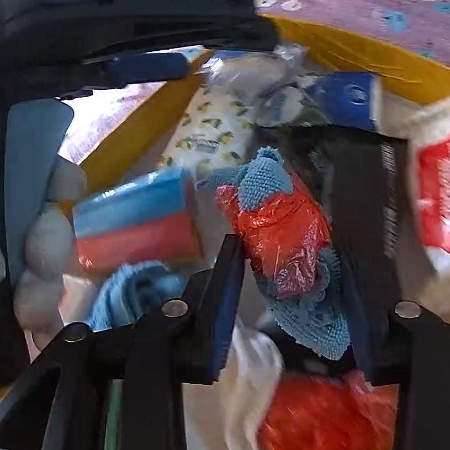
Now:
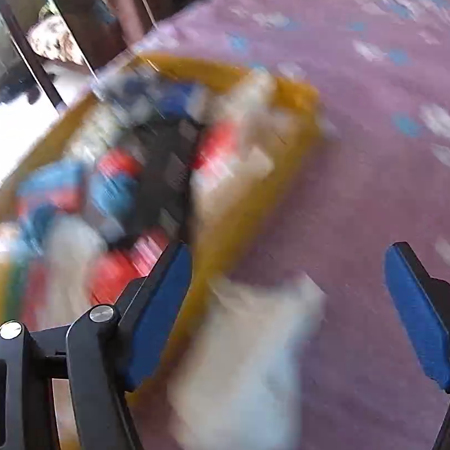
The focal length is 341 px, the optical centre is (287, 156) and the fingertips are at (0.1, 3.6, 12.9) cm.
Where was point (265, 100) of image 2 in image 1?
out of view
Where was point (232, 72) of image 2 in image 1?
[419, 65]
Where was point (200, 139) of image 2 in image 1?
[403, 163]
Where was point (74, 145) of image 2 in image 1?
[173, 150]
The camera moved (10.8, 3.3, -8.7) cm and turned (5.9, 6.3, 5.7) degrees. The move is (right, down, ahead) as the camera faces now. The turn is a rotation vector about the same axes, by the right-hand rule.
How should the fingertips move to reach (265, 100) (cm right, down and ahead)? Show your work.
Same point in image 1: out of view, so can't triangulate
Estimated depth ≈ 25.4 cm
Right of the camera = (x - centre x) × depth / focal length = (265 - 287) × 25.4 / 341 = -1.6 cm
Down from the camera = (y - centre y) × depth / focal length = (100 - 156) × 25.4 / 341 = -4.2 cm
From the fingertips = (right, down, depth) - fingertips = (-1.6, -4.2, 25.4) - (0.1, 3.6, 12.9) = (-1.7, -7.8, 12.5) cm
Would the fingertips close on that exact spot? no
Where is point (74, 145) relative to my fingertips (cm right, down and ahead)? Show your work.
Same point in image 1: (173, 150)
Lens distortion: too large to triangulate
Estimated depth ≈ 27.6 cm
Right of the camera ≈ -20.1 cm
Down from the camera ≈ -1.0 cm
From the fingertips = (right, down, depth) - fingertips = (-20.1, -1.0, 27.6) - (0.1, 3.6, 12.9) = (-20.2, -4.6, 14.7) cm
Would the fingertips close on that exact spot? no
